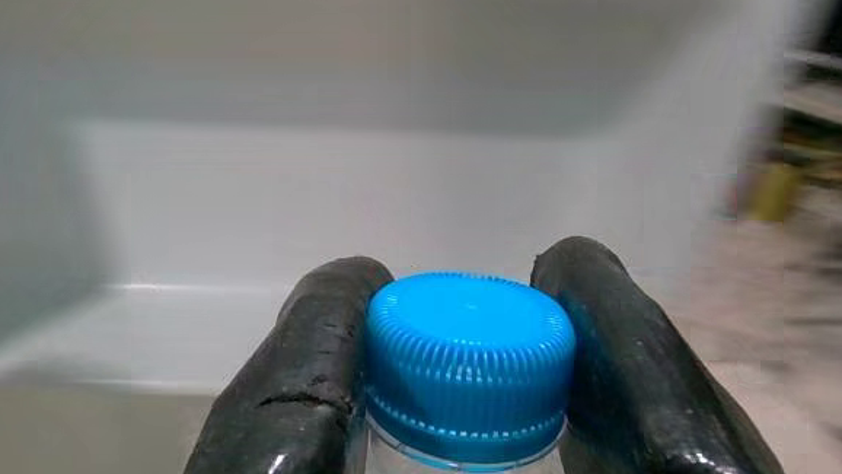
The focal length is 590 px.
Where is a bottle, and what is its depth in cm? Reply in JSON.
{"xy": [445, 403], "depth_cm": 6.9}
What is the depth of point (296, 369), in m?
0.06
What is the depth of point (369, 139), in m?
0.27
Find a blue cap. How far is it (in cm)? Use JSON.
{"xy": [471, 352], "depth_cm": 6.9}
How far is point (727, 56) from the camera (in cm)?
18.9
